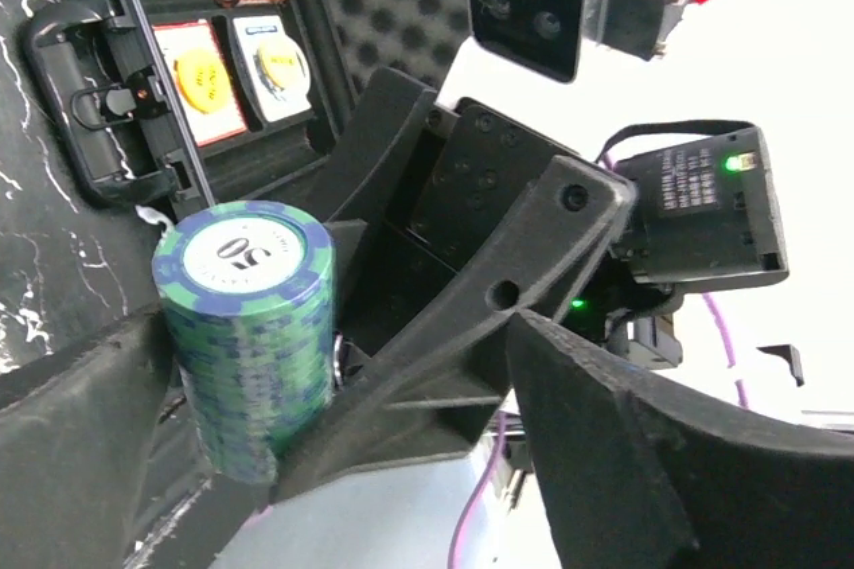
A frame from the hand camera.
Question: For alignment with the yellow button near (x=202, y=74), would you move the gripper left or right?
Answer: left

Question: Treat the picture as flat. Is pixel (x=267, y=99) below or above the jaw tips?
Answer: above

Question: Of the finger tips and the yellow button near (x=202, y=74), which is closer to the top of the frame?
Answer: the yellow button near (x=202, y=74)

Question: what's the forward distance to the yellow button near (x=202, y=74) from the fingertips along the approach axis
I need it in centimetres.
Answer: 30 cm

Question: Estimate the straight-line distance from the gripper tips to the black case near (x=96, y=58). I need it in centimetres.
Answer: 33 cm

